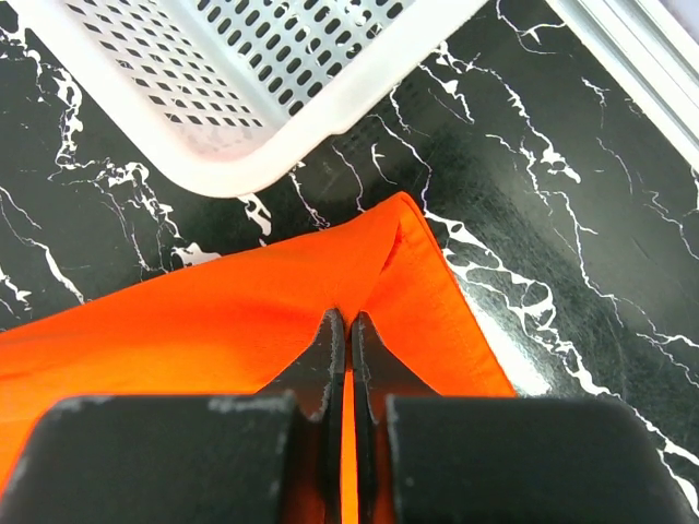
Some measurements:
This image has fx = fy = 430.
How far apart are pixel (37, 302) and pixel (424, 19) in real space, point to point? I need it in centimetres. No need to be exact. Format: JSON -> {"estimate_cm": 33}
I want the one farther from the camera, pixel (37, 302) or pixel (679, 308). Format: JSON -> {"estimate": "pixel (37, 302)"}
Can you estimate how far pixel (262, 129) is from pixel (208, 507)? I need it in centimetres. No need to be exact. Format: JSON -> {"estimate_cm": 24}
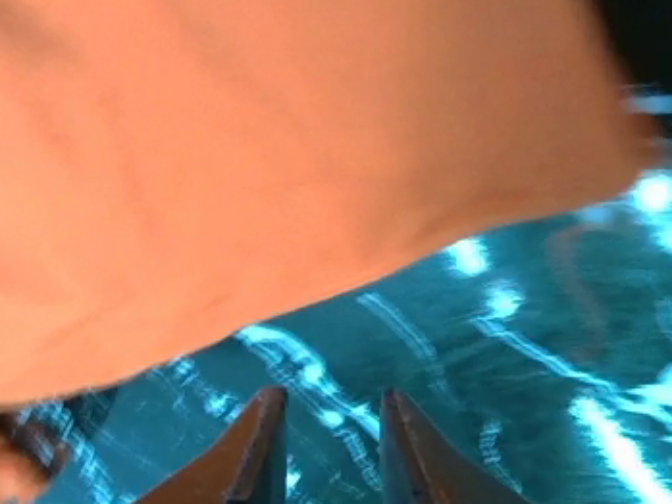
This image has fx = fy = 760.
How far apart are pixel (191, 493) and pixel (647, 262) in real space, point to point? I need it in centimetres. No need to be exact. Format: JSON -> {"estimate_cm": 11}
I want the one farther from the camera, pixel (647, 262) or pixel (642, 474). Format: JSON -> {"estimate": "pixel (642, 474)"}
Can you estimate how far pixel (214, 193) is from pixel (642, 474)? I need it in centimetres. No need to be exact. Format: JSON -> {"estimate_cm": 13}
